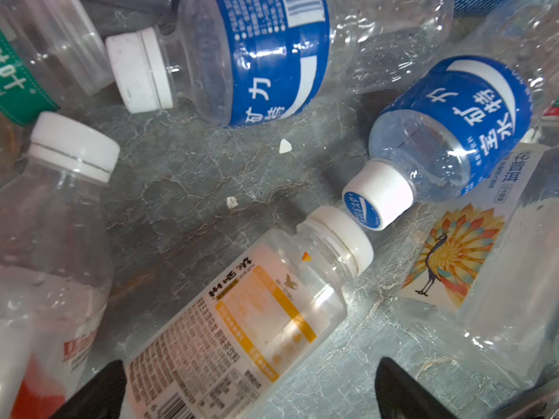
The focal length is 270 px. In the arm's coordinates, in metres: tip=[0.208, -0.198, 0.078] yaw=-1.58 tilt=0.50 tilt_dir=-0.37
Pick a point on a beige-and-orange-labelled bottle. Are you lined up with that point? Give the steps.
Beige-and-orange-labelled bottle: pixel (243, 315)
Going straight down, the gripper lands at: (240, 355)
Gap right in the picture: about 0.002 m
Gap up in the picture: about 0.014 m
Picture right, in the arm's axes = (cos(yaw), sin(yaw)) = (cos(-1.58), sin(-1.58)) = (-0.009, -1.000)
Picture up, in the arm's axes = (-sin(yaw), cos(yaw)) = (1.000, -0.009)
Move = gap right * picture right + gap up * picture up = 0.002 * (-0.009, -1.000) + 0.014 * (1.000, -0.009) = (0.014, -0.002) m
New position = tip + move = (0.208, -0.198) + (0.014, -0.002) = (0.222, -0.200) m
Length of the move = sqrt(0.014^2 + (-0.002)^2) = 0.014 m
Lined up (within 0.02 m)? 0.014 < 0.02, so yes
